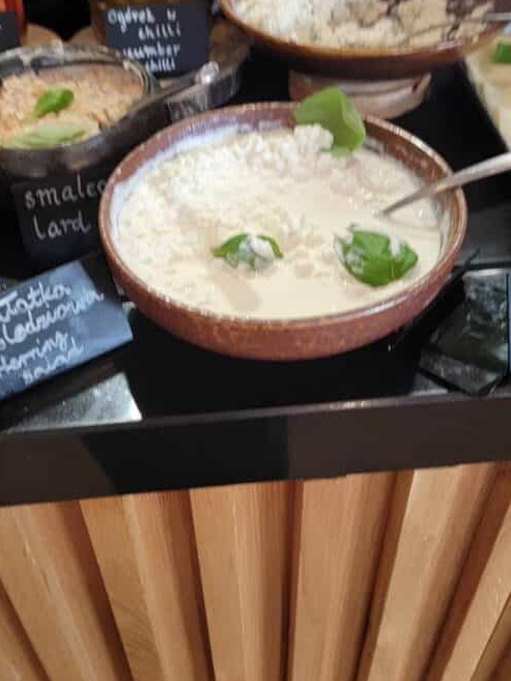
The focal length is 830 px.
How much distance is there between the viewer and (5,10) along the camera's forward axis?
101cm

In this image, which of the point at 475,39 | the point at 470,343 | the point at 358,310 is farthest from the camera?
the point at 475,39

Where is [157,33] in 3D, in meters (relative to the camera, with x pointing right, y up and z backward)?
(-0.12, 0.37, -0.98)

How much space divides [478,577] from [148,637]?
1.31ft

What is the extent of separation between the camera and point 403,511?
0.89 m

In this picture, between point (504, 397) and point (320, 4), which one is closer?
point (504, 397)

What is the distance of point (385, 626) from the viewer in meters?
1.07

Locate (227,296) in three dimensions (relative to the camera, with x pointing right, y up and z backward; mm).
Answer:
(-24, 38, -720)

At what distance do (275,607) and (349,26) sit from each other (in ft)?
2.44

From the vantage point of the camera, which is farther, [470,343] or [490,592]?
[490,592]

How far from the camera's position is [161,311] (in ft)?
2.29

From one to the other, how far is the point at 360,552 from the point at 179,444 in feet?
1.10

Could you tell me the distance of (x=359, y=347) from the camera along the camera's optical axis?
2.58 ft

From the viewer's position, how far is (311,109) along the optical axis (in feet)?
2.79

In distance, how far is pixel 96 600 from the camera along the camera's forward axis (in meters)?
1.01

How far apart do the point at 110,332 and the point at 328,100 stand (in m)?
0.32

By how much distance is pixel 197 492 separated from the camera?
852 mm

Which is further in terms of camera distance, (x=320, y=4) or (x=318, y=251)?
(x=320, y=4)

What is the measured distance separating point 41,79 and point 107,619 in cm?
66

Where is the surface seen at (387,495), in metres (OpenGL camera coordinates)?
(0.14, -0.17, -0.92)

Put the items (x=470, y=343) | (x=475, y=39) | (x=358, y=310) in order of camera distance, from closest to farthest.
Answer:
(x=358, y=310) < (x=470, y=343) < (x=475, y=39)

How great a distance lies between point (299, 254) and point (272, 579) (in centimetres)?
46

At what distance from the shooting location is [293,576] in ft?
3.27
